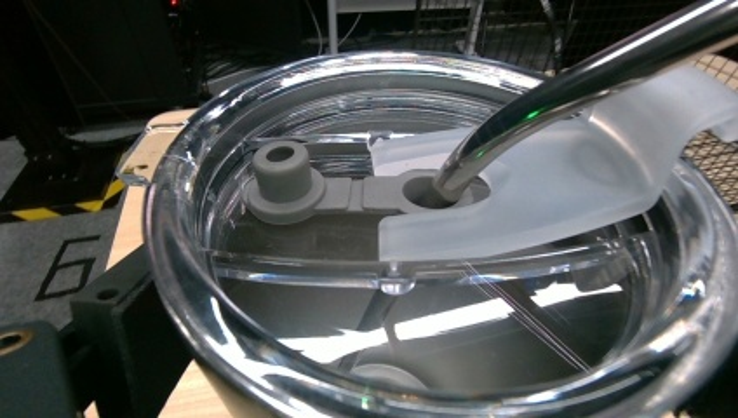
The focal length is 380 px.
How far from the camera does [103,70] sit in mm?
1425

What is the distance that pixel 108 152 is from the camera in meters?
1.415

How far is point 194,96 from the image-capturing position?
1594mm

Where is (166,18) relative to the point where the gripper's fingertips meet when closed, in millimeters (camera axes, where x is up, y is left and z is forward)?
(715, 761, 1274)

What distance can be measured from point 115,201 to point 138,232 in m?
1.140

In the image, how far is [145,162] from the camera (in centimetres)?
36.3

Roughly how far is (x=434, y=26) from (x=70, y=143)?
1874mm

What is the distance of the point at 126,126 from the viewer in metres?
1.542

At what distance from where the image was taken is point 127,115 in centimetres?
154.2

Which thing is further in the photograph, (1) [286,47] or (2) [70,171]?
(1) [286,47]

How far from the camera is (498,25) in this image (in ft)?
7.409

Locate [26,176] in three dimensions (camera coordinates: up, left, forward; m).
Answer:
(0.113, 1.187, 1.300)

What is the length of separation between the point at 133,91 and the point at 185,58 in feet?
1.032

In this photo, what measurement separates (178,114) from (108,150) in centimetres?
125.9

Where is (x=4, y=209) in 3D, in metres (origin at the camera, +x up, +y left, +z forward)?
(-0.001, 1.157, 1.191)

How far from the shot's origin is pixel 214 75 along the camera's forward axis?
1851mm

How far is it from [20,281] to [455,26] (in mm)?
2212

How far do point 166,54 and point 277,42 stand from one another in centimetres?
50.1

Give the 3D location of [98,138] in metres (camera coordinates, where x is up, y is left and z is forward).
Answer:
(0.280, 1.068, 1.477)

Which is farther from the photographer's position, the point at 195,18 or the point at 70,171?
the point at 195,18

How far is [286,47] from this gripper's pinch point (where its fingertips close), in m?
1.847

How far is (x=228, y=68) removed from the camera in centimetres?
189.9
